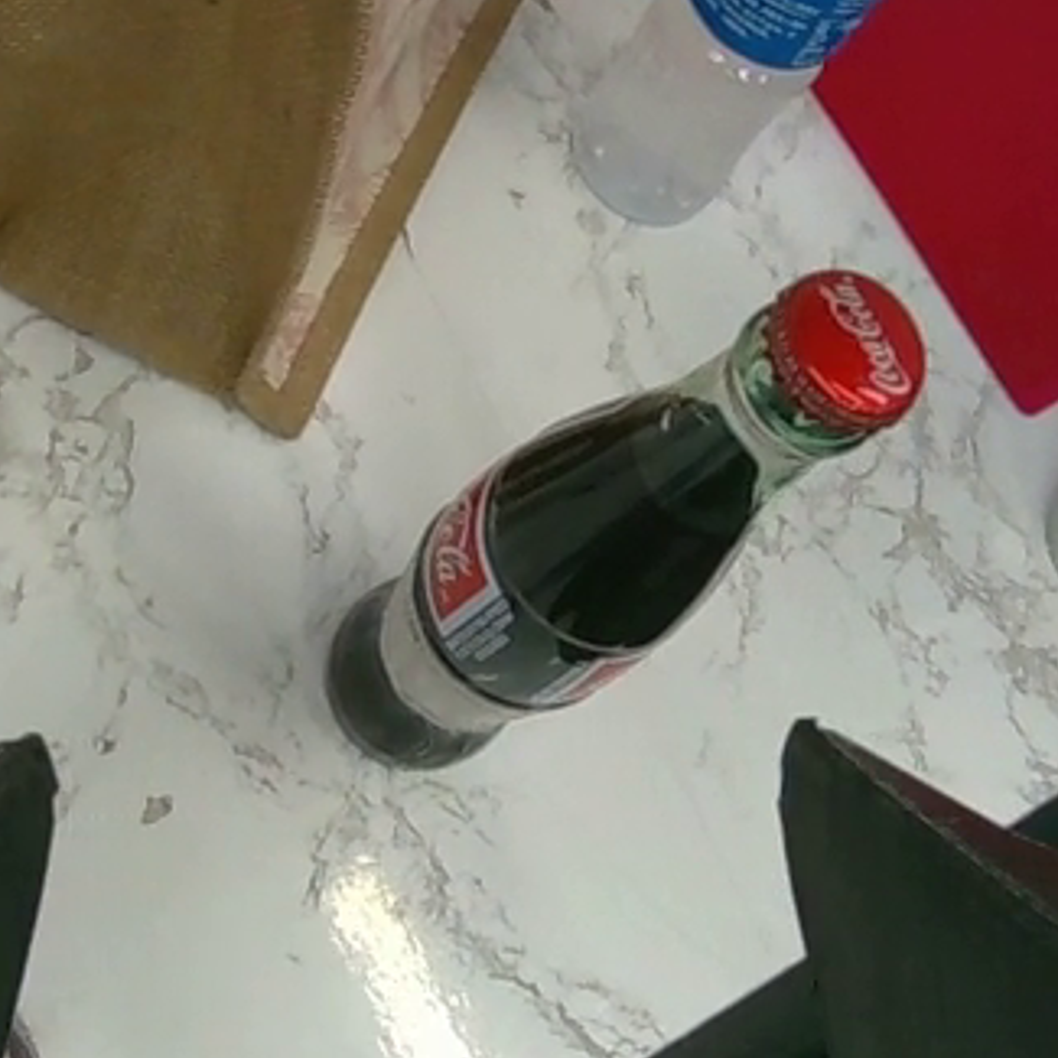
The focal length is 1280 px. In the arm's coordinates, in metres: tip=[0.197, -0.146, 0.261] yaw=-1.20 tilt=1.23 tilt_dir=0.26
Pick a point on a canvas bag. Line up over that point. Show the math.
Canvas bag: pixel (236, 24)
Spot straight below the gripper: (166, 941)
Gap right in the image ≈ -0.014 m (as if seen from straight overhead; perspective puts the point's pixel right of the landing spot)
Gap up in the image ≈ 0.201 m
Image right, in the arm's axes = (cos(yaw), sin(yaw)) = (cos(-1.20), sin(-1.20)) = (0.362, -0.932)
Image up, in the arm's axes = (-sin(yaw), cos(yaw)) = (0.932, 0.362)
Move = gap right × image right + gap up × image up = -0.014 × (0.362, -0.932) + 0.201 × (0.932, 0.362) = (0.182, 0.086) m
Target = tip + move = (0.197, -0.146) + (0.182, 0.086) = (0.379, -0.060) m
Distance to move = √(0.182² + 0.086²) = 0.201 m
Already lined up (within 0.02 m)? 0.201 ≥ 0.02, so no
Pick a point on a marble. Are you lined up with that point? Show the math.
Marble: pixel (323, 974)
Spot straight below the gripper: (166, 941)
Gap right in the image ≈ 0.048 m
Gap up in the image ≈ -0.009 m
Image right, in the arm's axes = (cos(yaw), sin(yaw)) = (cos(-1.20), sin(-1.20)) = (0.362, -0.932)
Image up, in the arm's axes = (-sin(yaw), cos(yaw)) = (0.932, 0.362)
Move = gap right × image right + gap up × image up = 0.048 × (0.362, -0.932) + (-0.009) × (0.932, 0.362) = (0.009, -0.048) m
Target = tip + move = (0.197, -0.146) + (0.009, -0.048) = (0.206, -0.194) m
Distance to move = √(0.009² + (-0.048)²) = 0.049 m
Lined up (within 0.02 m)? 0.049 ≥ 0.02, so no
